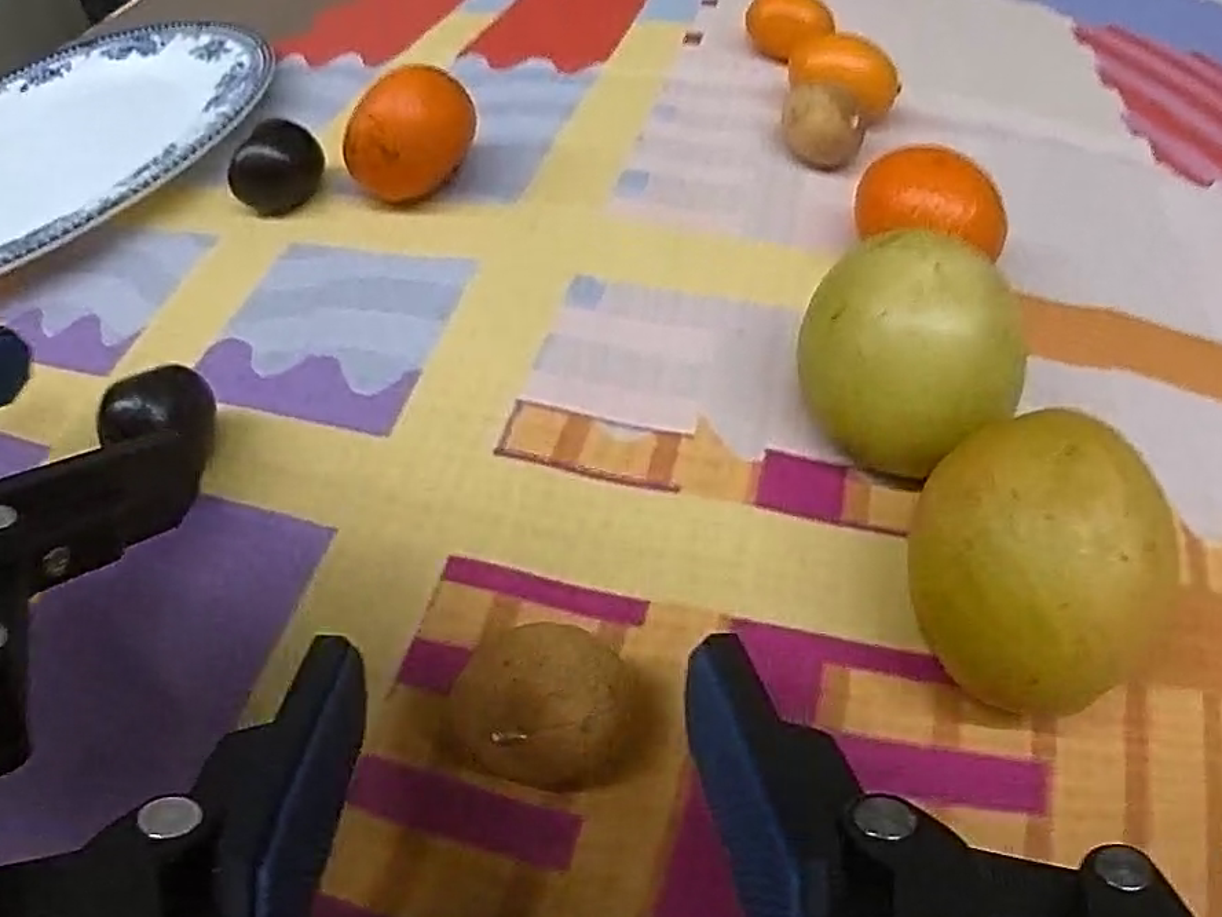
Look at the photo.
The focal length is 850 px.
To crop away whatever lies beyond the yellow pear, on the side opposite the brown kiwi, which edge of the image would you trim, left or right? right
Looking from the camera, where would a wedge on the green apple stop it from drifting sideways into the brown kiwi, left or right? left
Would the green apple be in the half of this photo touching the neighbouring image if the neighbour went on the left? no
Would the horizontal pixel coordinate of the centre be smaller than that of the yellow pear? yes
